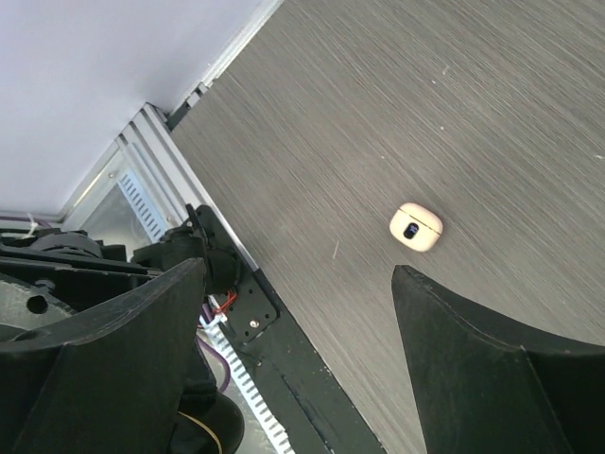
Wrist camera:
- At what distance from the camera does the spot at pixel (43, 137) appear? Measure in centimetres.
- approx. 54.6 centimetres
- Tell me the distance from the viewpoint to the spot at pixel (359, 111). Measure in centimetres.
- approx. 45.7 centimetres
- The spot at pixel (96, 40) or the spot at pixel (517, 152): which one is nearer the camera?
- the spot at pixel (517, 152)
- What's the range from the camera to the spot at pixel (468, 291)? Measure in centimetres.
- approx. 39.6 centimetres
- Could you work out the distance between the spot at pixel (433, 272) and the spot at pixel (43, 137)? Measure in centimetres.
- approx. 57.9 centimetres
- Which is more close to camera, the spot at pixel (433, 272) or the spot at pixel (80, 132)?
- the spot at pixel (433, 272)
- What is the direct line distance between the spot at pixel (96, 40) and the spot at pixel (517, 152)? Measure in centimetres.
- approx. 53.3 centimetres
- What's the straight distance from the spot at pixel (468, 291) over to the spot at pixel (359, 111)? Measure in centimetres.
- approx. 24.6 centimetres
